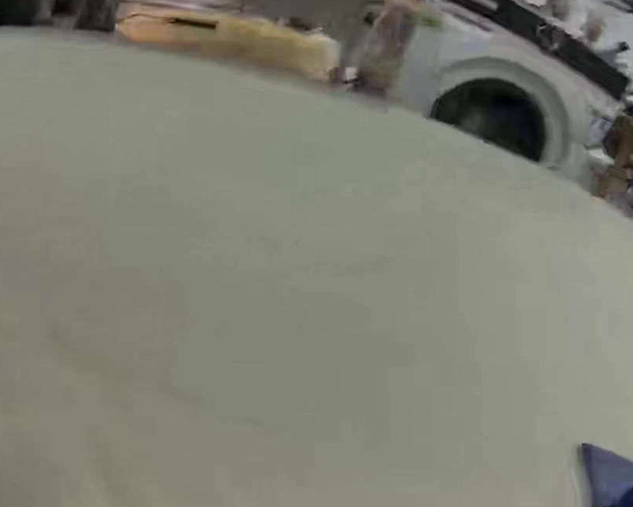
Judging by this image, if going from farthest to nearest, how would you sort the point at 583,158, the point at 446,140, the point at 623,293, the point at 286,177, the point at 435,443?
the point at 583,158
the point at 446,140
the point at 623,293
the point at 286,177
the point at 435,443

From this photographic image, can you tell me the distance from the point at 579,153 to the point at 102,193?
1.205 m

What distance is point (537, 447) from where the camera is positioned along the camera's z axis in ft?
0.799

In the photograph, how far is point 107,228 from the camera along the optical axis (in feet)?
0.875

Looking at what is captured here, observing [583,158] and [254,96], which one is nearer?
[254,96]

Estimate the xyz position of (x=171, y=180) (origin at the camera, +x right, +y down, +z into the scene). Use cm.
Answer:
(-11.0, -6.0, 33.4)

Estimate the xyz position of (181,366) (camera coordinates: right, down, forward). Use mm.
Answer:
(-66, 54, 205)

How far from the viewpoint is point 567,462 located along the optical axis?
0.243 meters

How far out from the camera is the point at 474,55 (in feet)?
3.183

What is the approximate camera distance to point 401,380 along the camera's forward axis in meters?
0.247

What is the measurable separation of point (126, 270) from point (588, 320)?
420 mm

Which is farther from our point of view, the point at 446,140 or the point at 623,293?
the point at 446,140

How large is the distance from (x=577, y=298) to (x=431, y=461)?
12.45 inches

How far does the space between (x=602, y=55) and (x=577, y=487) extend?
1.116 meters

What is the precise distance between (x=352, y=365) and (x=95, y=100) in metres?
0.384

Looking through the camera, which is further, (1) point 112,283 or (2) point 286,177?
(2) point 286,177

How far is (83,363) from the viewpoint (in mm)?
186

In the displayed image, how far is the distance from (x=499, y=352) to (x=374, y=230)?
0.138 metres

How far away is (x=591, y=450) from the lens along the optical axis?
25.3 cm

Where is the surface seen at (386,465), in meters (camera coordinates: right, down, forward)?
(0.037, 0.101, 0.198)

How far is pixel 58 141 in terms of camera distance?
337mm

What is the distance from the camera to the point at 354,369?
0.790 ft

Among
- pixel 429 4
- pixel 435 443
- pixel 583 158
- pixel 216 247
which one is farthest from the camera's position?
pixel 583 158
